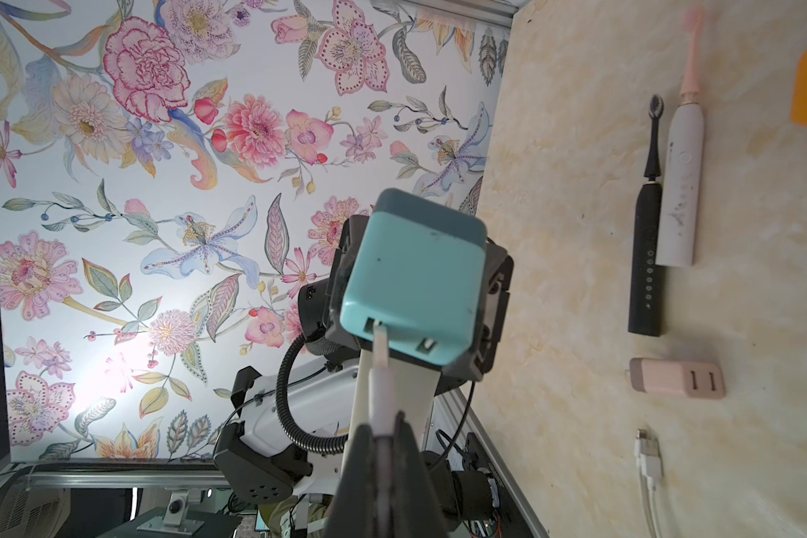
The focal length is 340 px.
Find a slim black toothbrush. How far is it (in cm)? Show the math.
Pixel: (647, 255)
Opposite edges: (645, 335), (658, 98)
Size in pixels = sqrt((658 - 645)^2 + (335 - 98)^2) = 237 px
Actual size: about 21.2 cm
Distance from the camera = focal length * actual size / size in pixels = 340 * 21.2 / 237 = 30.4 cm
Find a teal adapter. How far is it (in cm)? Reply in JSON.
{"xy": [412, 277], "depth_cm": 9.9}
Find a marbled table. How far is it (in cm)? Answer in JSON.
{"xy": [592, 116], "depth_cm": 42.6}
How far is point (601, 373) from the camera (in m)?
0.379
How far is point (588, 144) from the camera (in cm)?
42.9
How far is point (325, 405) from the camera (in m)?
0.312
